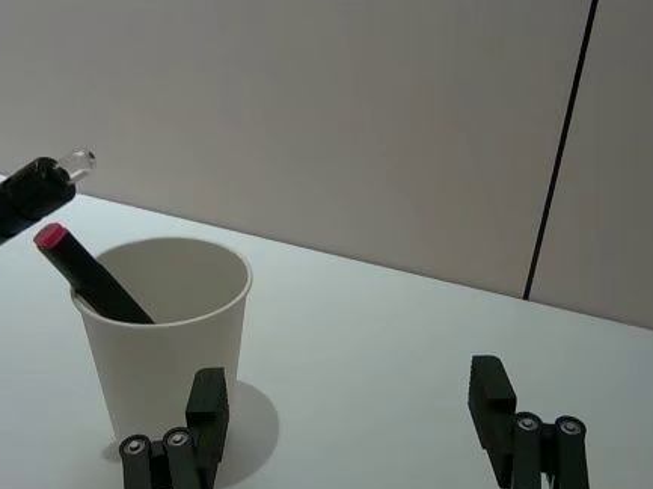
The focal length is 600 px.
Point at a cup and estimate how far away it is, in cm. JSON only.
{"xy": [172, 364], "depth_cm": 28.3}
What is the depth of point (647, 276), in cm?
47.5
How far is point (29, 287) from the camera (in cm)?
48.6
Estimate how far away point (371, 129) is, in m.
0.506
